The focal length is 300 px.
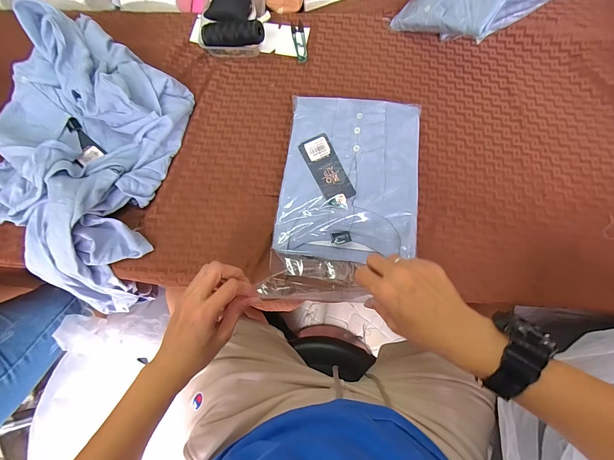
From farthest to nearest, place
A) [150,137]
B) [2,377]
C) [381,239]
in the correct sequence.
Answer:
[2,377], [150,137], [381,239]

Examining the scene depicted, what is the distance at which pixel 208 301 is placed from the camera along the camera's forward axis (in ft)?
1.094

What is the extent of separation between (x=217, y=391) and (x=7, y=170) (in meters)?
0.486

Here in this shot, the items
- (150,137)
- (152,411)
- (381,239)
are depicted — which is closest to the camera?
(152,411)

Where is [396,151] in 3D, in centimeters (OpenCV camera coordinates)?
(14.1, -12.3, 47.6)

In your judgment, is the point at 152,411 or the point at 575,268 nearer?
the point at 152,411

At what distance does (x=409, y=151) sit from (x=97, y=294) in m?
0.578

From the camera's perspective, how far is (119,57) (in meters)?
0.510

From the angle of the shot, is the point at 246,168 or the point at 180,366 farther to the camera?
the point at 246,168

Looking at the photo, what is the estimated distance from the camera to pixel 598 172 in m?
0.490

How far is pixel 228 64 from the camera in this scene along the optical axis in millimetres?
581

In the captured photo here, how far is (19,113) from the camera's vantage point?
51.3cm

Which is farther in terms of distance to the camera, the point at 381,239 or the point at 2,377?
the point at 2,377

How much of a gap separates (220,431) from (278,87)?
56.5 cm

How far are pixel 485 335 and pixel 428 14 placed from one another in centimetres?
52.3

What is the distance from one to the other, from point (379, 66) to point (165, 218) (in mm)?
473

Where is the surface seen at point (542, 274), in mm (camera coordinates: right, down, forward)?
(348, 65, 448)

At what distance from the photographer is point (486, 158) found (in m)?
0.505

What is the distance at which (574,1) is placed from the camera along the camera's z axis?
56.0 cm

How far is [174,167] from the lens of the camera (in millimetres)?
508

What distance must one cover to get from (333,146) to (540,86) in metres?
0.401

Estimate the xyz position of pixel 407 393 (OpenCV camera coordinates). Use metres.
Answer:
(0.154, 0.253, 0.467)

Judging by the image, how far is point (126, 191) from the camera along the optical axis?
1.523ft
